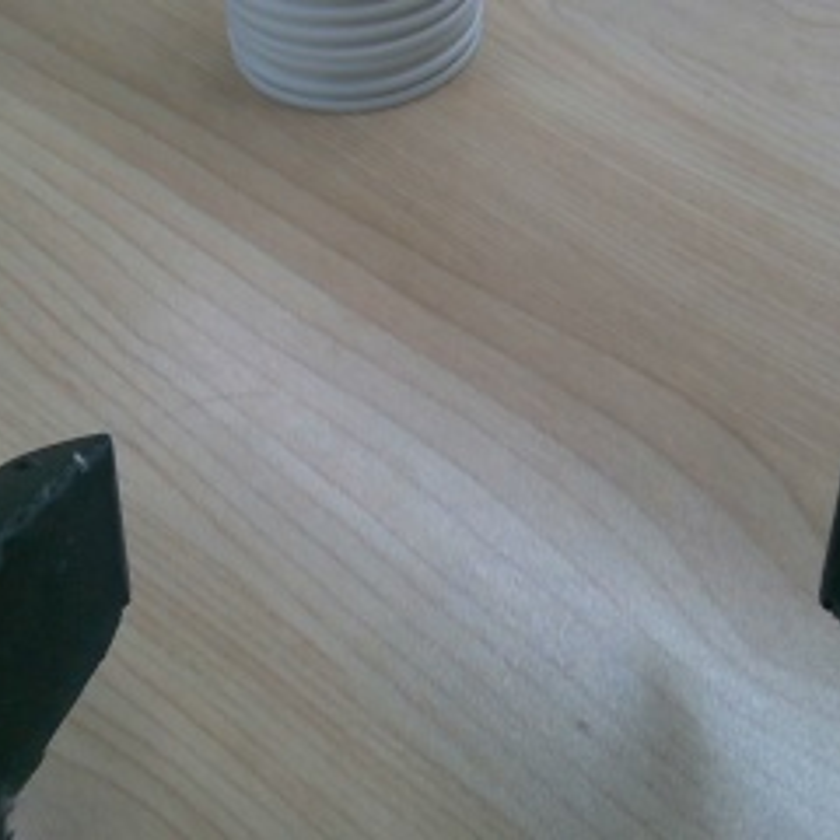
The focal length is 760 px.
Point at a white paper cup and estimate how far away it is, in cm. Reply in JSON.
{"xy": [330, 54], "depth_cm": 18.8}
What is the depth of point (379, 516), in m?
0.15
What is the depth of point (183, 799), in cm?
12.4
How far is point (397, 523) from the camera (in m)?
0.15
